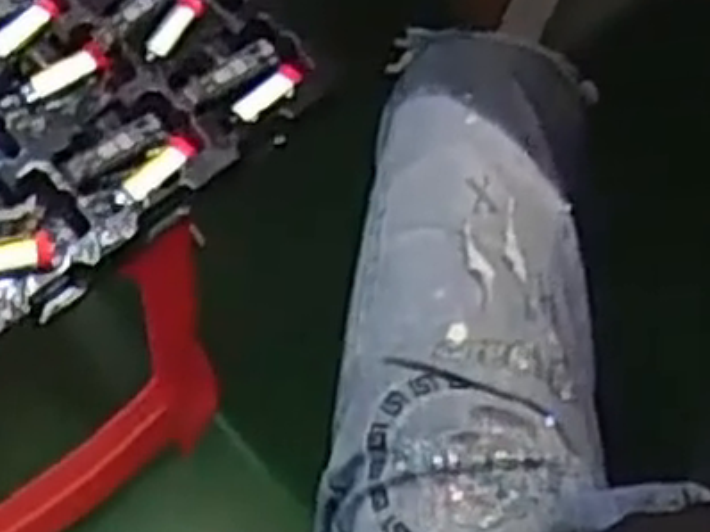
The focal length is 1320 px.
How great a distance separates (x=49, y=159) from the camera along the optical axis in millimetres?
725

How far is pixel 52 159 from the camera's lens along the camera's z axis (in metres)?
0.728

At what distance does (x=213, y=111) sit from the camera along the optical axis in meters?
0.763

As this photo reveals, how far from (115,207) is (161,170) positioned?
0.034 m

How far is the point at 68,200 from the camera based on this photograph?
717 mm

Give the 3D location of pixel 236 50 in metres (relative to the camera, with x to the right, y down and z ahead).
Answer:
(-0.070, -0.127, 0.774)

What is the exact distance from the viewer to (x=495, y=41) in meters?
0.760

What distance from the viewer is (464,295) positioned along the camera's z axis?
0.657m

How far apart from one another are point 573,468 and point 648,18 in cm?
97.8

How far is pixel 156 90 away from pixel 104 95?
31 millimetres

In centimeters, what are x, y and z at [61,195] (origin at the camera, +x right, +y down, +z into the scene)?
(-16.1, -3.8, 71.3)

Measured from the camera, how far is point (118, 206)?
73.2 cm

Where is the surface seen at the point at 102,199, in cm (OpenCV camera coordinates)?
(-14.1, -3.7, 73.2)

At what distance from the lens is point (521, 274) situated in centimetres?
67.0

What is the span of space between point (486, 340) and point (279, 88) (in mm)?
224

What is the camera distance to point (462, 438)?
61.0 centimetres
